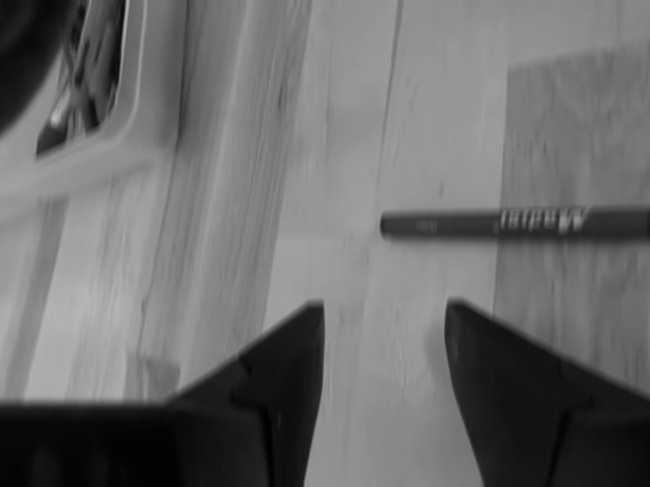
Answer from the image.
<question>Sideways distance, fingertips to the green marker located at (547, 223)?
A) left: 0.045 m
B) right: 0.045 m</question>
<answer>B</answer>
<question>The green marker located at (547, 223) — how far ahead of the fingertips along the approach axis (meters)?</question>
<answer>0.019 m.</answer>
